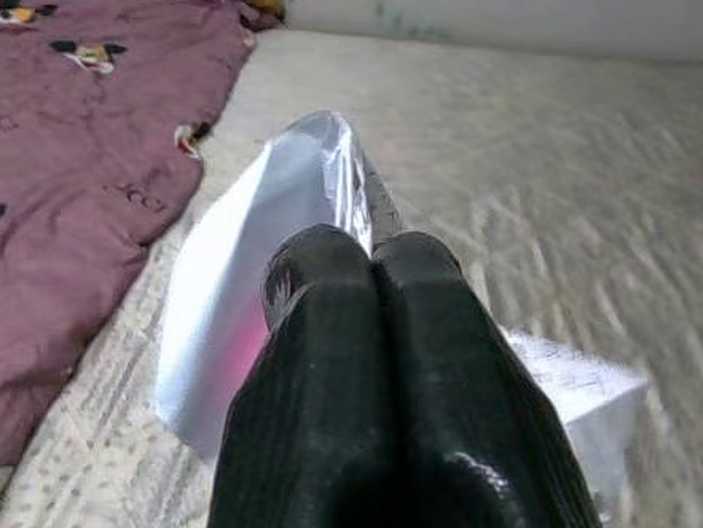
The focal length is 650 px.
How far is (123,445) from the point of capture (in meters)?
0.523

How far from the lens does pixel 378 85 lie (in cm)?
111.0

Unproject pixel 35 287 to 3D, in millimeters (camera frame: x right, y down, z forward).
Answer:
(-307, 24, 617)

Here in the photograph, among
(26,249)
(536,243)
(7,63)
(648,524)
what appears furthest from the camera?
(7,63)

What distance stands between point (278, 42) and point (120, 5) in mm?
301

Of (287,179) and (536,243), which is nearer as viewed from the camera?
(287,179)

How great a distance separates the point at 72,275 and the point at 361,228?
59.1 cm

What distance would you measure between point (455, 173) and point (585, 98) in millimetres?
386

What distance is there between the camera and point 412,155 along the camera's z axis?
92.7 centimetres

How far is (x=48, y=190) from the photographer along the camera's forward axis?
0.749 m

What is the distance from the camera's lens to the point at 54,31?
109.1 cm

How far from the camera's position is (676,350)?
26.36 inches

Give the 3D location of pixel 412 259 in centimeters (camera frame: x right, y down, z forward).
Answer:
(0.9, -0.1, 9.5)

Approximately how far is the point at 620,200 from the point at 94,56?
837 millimetres

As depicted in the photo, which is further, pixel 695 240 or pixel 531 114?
pixel 531 114

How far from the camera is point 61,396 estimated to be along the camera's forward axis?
55.2 cm

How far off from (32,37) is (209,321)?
1150mm

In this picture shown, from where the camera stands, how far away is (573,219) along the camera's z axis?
83.6 centimetres

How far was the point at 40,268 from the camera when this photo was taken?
2.112 ft

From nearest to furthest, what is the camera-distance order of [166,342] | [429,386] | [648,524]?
[429,386] < [166,342] < [648,524]

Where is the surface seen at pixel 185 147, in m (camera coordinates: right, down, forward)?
(-0.224, -0.156, 0.856)

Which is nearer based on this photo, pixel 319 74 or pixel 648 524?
pixel 648 524

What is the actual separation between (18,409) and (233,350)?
18.66 inches
